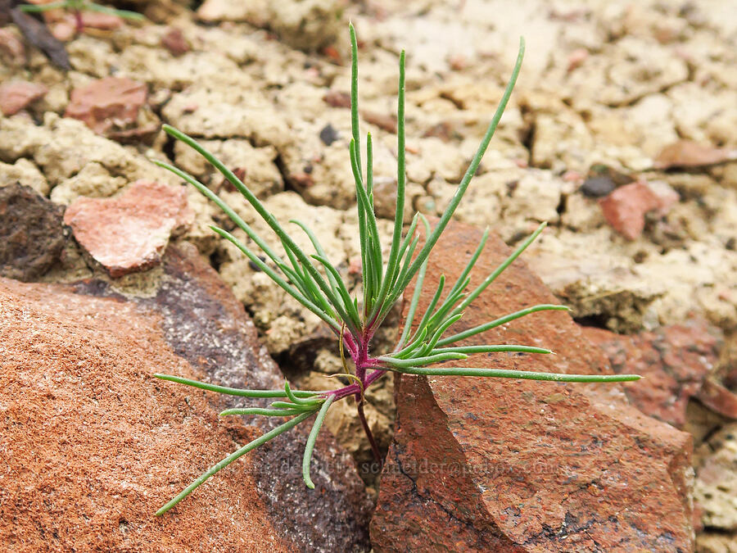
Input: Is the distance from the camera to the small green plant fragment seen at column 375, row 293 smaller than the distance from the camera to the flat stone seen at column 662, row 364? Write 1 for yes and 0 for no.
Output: 1
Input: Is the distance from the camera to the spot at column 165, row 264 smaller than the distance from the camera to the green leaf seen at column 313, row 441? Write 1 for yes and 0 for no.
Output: 0
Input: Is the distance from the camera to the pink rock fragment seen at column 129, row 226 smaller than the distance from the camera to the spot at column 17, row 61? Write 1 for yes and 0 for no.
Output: 1
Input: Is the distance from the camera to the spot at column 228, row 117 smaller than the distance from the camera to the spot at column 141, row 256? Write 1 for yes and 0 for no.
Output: 0
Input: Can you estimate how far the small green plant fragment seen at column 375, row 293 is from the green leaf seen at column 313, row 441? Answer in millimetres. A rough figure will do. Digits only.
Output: 24
